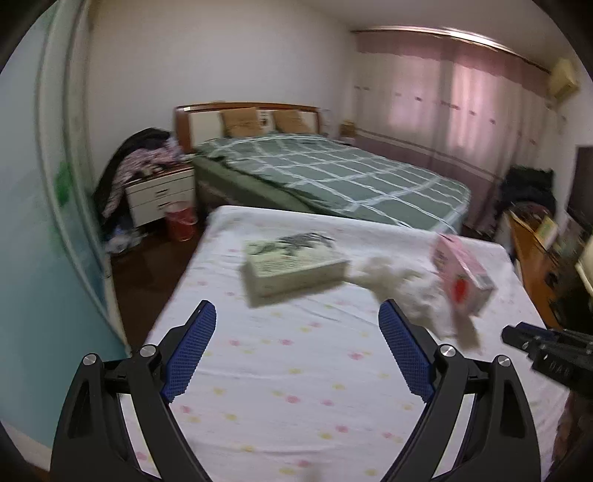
The small bed near column 288, row 370 sits 0.18 meters from the camera.
The surface at column 388, row 419 sits 0.14 meters from the camera.
Along the depth axis, the surface at column 382, row 129 lies beyond the surface at column 406, row 95 by 0.47 meters.
The small bed near column 288, row 370 and the surface at column 388, row 419 are 0.10 meters apart.
The photo places the surface at column 287, row 85 at a depth of 2.33 meters.
The estimated depth of the surface at column 195, row 156 from the camera is 1.80 meters.
